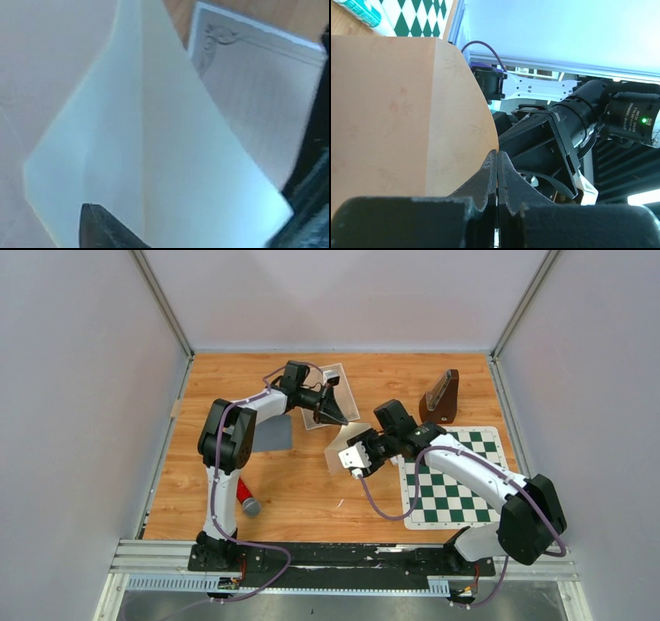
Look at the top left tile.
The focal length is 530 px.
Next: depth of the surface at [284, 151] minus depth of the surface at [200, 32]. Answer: 8.9 cm
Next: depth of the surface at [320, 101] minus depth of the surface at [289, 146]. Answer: -26.1 cm
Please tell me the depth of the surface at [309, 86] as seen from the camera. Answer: 45.9 cm
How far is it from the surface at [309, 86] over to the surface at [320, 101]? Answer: 27.2 cm
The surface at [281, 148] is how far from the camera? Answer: 44.8 cm
